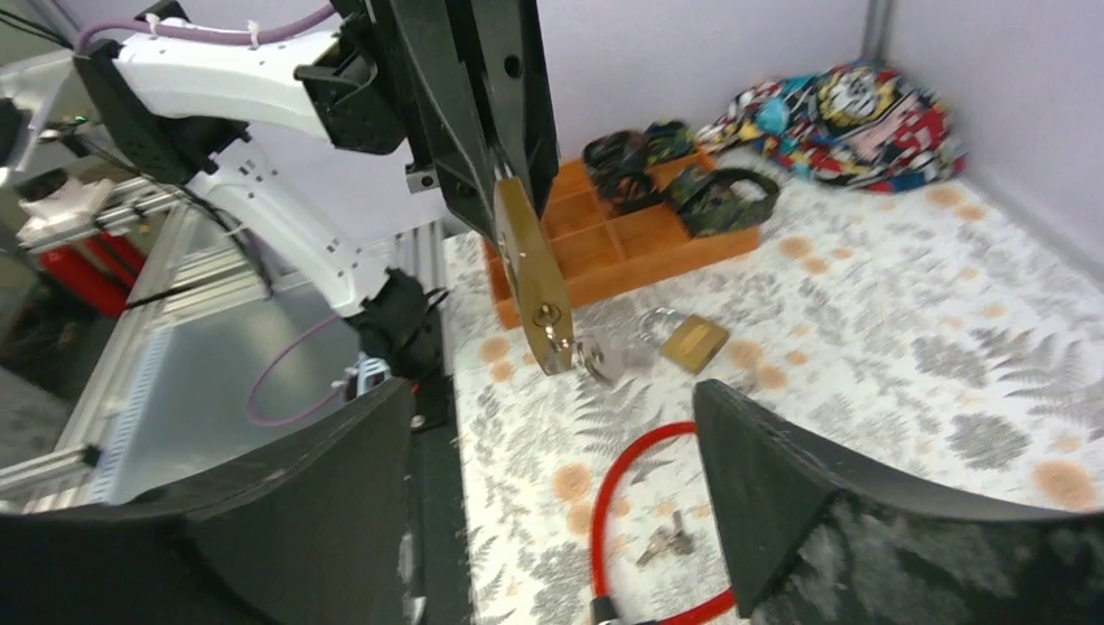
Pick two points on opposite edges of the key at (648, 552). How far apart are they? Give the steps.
Real span ≈ 4.3 cm
Endpoints: (636, 565), (670, 532)
Apparent span = √((670 − 636)² + (565 − 532)²) = 47 px
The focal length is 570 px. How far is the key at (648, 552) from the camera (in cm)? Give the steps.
Distance from the camera = focal length × real span / apparent span = 570 × 4.3 / 47 = 52.1 cm
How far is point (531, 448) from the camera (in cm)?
61.3
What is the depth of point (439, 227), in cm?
92.1
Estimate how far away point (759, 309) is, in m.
0.664
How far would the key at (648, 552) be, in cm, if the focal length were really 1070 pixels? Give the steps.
Distance from the camera = focal length × real span / apparent span = 1070 × 4.3 / 47 = 97.9 cm
